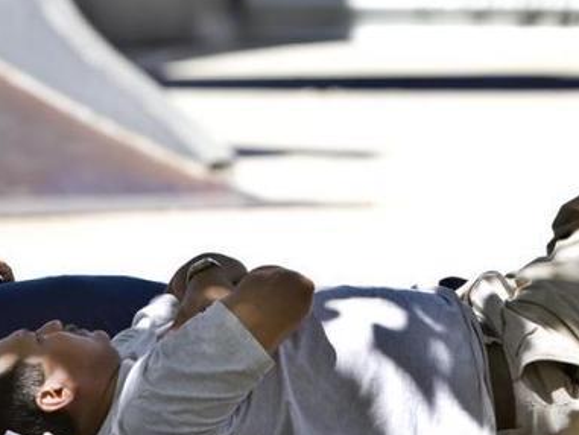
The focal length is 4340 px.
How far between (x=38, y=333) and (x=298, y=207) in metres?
12.2

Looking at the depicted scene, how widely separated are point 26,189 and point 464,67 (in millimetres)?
14187

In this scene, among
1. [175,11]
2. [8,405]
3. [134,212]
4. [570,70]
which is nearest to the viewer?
[8,405]

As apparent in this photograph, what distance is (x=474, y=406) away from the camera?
9907mm

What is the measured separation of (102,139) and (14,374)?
13.0m

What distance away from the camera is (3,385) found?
977 centimetres

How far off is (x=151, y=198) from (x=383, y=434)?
42.3ft

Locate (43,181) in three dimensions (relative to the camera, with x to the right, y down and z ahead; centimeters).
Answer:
(-128, -19, 2263)

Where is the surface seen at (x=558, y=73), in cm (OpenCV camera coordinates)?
(216, -115, 3478)

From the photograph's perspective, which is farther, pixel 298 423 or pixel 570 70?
pixel 570 70

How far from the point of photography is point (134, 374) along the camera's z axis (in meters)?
9.73

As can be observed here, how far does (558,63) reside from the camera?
36.3m

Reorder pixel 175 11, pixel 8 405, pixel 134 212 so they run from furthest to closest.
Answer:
1. pixel 175 11
2. pixel 134 212
3. pixel 8 405

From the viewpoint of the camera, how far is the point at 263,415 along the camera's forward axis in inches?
387

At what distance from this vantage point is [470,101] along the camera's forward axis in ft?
104

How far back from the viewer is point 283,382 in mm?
9787

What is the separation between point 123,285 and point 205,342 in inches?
81.7

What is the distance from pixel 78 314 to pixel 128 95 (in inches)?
486

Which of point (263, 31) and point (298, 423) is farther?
point (263, 31)

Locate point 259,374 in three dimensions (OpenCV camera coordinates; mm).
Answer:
(-66, 339, 9381)

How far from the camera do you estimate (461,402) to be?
9891 millimetres

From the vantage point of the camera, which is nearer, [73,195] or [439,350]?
[439,350]

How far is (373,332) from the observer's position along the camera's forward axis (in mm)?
9963
